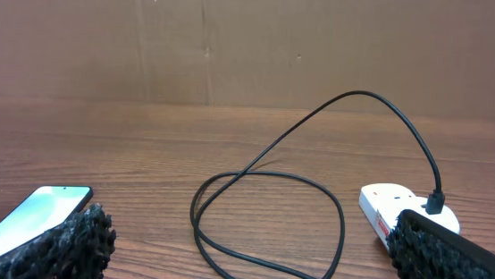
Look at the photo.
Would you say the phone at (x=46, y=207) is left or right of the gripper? left
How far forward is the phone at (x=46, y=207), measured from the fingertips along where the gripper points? 195 mm
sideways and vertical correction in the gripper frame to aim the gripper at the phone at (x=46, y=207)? left: 252 mm, down: 171 mm
